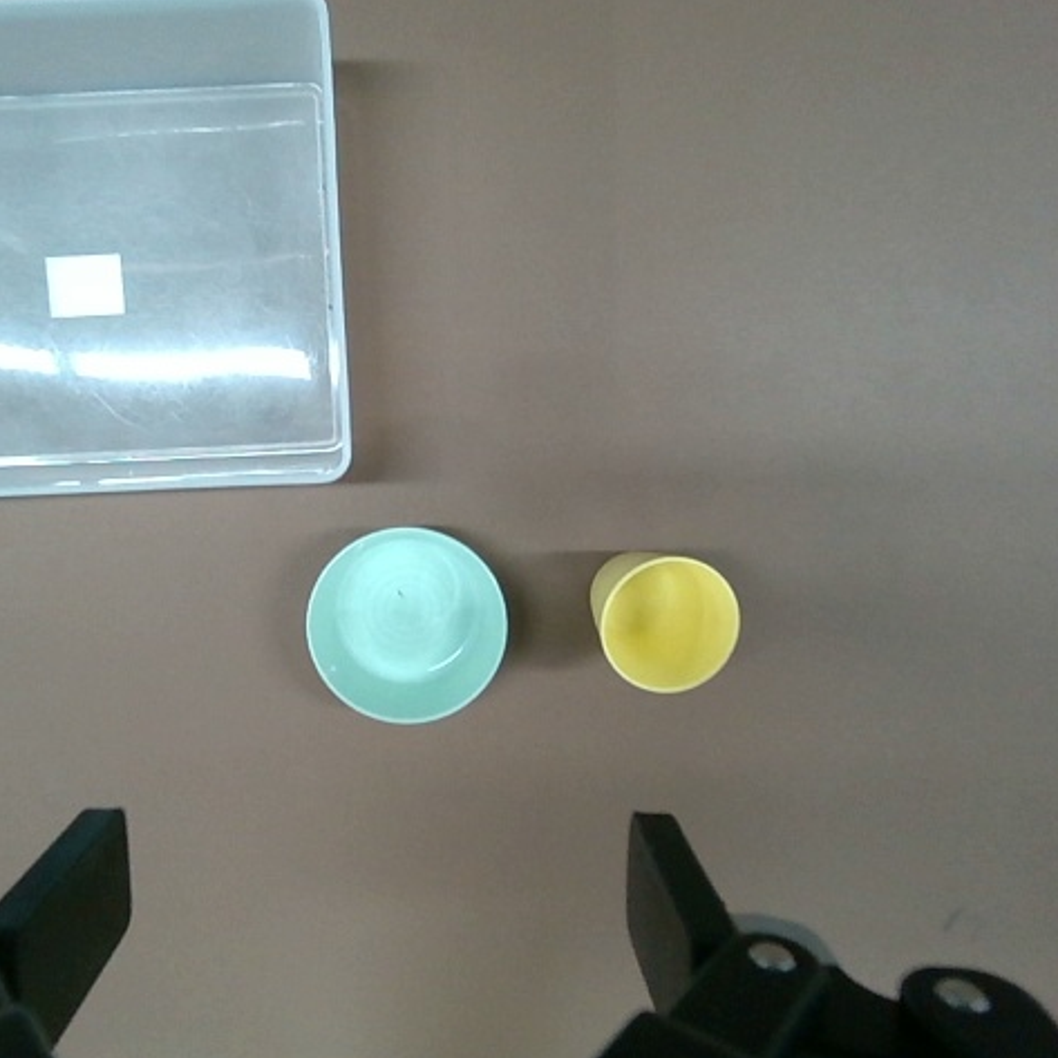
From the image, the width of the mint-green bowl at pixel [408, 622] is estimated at 12.1 centimeters.
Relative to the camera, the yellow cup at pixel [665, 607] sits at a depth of 54.0 centimeters.
